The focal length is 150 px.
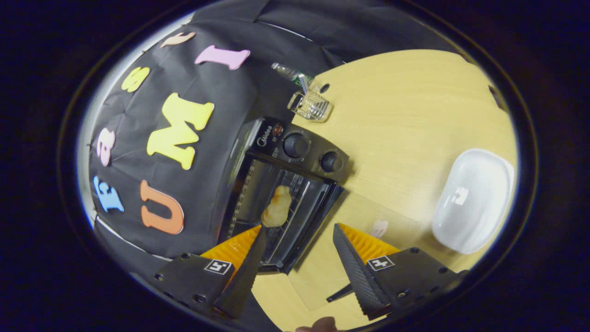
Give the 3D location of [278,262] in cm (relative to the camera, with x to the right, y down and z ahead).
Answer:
(-3.8, 23.2, 26.5)

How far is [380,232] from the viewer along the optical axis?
0.183 m

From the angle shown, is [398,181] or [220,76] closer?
[398,181]

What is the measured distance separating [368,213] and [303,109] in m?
0.347

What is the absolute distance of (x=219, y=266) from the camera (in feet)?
0.206

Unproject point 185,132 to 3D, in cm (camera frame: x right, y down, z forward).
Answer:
(-51.1, -19.3, 52.3)

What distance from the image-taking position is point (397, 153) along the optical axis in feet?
0.663

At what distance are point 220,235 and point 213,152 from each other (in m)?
0.521

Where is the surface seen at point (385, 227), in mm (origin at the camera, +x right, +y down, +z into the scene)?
(136, 101, 180)

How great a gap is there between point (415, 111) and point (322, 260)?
0.405m

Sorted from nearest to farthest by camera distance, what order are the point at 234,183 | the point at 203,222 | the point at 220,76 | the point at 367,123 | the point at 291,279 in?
1. the point at 234,183
2. the point at 367,123
3. the point at 291,279
4. the point at 220,76
5. the point at 203,222

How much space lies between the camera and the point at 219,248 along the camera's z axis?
0.299 ft

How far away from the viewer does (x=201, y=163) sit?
22.67 inches

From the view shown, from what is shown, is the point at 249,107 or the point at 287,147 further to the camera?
the point at 249,107

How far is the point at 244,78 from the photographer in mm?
552

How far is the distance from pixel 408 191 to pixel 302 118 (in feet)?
1.503

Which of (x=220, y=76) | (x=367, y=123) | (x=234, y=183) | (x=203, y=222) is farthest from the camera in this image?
(x=203, y=222)

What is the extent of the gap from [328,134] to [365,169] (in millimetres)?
164

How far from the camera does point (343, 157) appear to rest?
0.829ft

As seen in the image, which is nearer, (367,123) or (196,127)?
(367,123)

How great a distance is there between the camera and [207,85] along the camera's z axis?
19.74 inches

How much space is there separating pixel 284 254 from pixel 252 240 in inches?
7.87

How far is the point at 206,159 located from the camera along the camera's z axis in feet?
1.901
